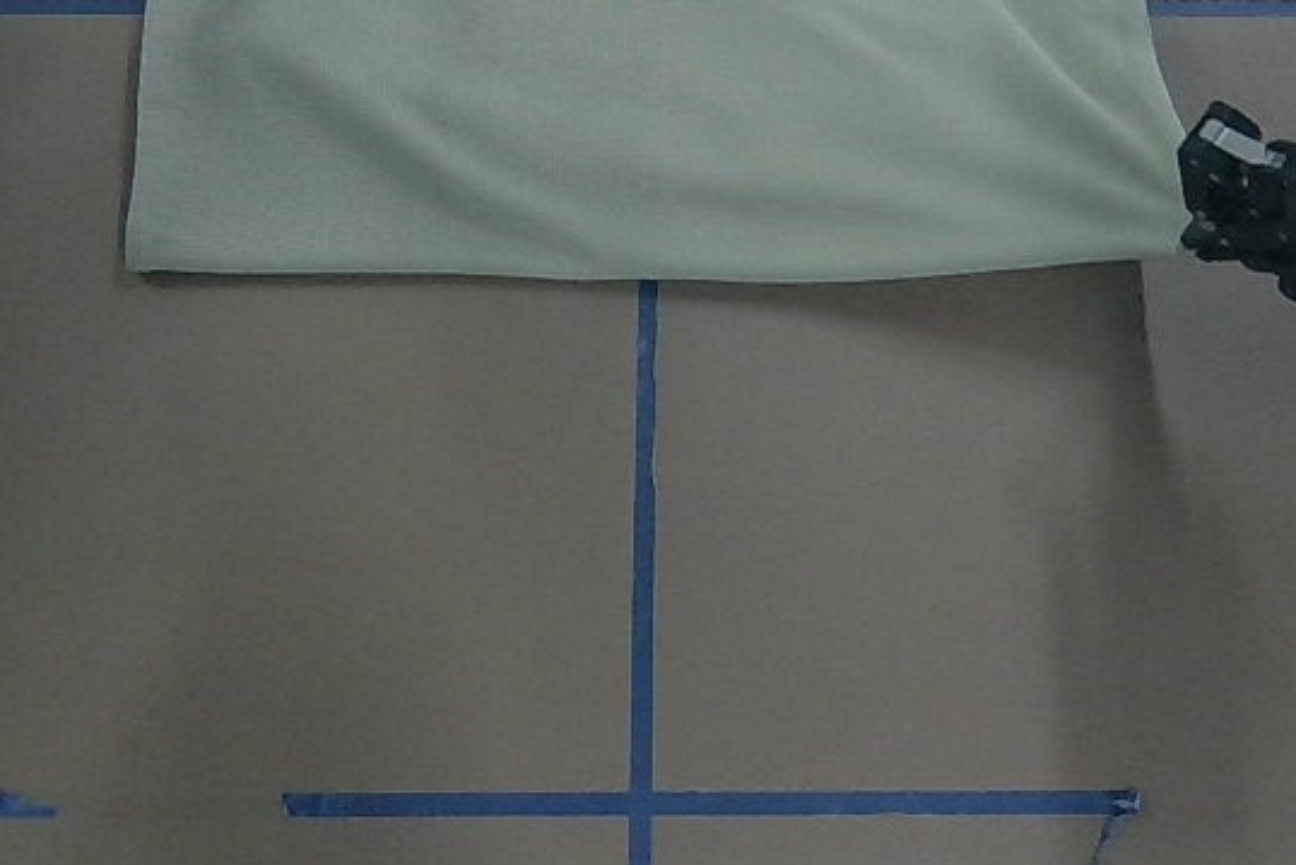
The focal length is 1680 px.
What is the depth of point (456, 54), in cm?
86.7
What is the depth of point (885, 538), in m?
0.80
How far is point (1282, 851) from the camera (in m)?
0.76
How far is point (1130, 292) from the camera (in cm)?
84.9
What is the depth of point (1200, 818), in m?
0.76
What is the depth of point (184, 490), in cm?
80.7
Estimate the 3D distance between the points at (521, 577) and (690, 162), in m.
0.22
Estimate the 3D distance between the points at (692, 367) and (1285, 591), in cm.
30.0
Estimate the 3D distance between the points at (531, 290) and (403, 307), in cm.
6.4
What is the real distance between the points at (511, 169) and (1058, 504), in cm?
31.5
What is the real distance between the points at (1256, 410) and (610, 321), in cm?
31.9
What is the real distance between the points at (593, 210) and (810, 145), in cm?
11.6
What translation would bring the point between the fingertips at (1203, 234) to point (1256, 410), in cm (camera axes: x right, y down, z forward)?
4.0, 8.7, 4.7
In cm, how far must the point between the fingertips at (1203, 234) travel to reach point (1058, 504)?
14.7
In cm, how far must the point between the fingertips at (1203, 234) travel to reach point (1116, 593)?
17.4
